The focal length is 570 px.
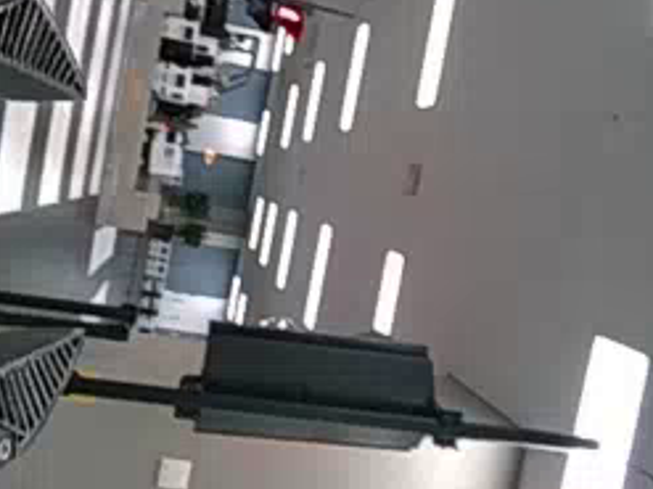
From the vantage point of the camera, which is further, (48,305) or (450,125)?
(450,125)

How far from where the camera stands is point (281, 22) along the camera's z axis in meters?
6.52

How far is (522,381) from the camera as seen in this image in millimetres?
2791

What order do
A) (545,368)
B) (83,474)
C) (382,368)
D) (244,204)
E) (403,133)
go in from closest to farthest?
(382,368) < (83,474) < (545,368) < (403,133) < (244,204)

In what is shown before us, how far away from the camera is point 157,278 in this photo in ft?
35.71

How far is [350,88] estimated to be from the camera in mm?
6767

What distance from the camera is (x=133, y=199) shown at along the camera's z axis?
658.8 cm

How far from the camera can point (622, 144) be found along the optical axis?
7.769 ft

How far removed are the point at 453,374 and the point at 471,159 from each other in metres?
1.30

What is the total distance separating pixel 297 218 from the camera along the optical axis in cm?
839.2

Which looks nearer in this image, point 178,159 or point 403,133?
point 403,133

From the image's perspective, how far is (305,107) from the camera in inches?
362.57

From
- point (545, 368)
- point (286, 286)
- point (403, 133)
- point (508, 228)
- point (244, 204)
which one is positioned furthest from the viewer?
point (244, 204)

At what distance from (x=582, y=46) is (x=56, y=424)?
2828 mm

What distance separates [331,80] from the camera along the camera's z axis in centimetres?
780.8

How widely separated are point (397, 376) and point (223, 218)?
9.82 meters

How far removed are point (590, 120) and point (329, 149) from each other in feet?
16.27

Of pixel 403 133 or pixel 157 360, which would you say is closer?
pixel 157 360

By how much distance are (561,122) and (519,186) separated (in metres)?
0.40

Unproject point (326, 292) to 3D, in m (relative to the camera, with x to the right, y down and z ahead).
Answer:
(-0.019, 0.524, 6.427)

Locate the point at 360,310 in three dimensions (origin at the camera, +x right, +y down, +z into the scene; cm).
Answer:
(29.0, 58.6, 519.7)

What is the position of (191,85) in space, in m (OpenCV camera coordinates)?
(-2.252, -2.642, 9.237)

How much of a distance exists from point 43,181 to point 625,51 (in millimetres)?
3466
